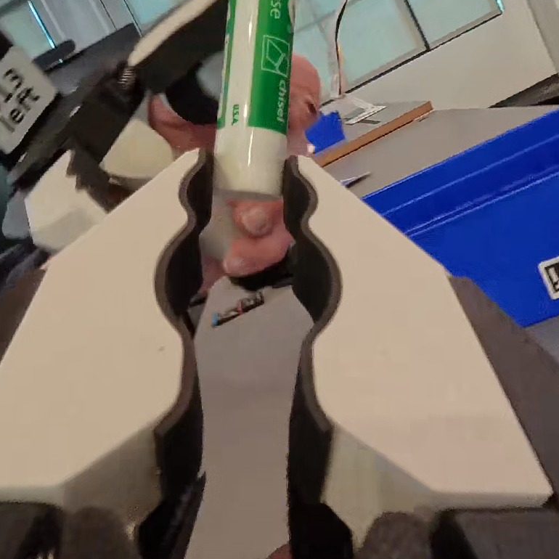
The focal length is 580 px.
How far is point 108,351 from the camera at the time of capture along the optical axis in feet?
0.26

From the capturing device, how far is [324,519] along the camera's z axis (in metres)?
0.33

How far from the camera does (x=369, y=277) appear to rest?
95 mm

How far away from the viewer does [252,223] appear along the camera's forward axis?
0.774 feet

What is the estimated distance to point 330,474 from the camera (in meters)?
0.08

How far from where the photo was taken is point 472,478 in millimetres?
69
